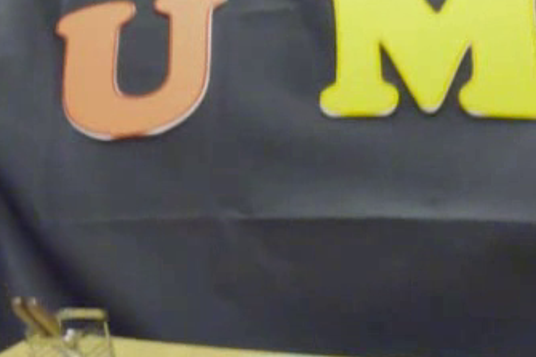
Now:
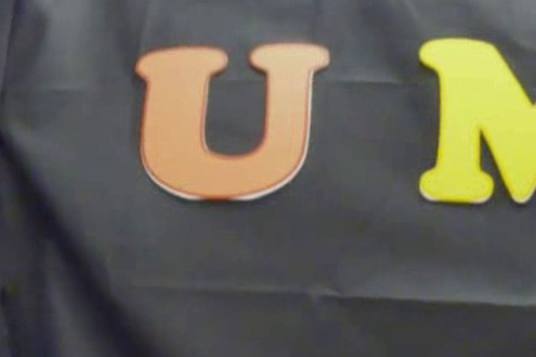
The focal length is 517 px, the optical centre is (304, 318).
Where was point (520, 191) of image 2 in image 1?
[429, 99]
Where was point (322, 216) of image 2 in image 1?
[228, 143]
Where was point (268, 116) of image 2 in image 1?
[171, 54]
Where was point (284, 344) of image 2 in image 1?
[198, 271]
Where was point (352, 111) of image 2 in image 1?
[252, 40]
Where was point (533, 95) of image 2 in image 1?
[436, 2]
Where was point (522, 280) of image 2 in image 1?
[435, 194]
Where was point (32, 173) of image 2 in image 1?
out of view
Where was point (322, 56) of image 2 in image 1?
out of view
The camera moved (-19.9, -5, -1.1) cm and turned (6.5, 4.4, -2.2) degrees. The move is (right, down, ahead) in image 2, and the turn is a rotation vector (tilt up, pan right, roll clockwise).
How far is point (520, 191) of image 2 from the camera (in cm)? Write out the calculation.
Same point in image 1: (429, 99)
Lens distortion: too large to triangulate
Estimated depth ≈ 73.3 cm
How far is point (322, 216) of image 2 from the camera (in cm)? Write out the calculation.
Same point in image 1: (228, 143)
Lens distortion: too large to triangulate
Estimated depth ≈ 78.2 cm
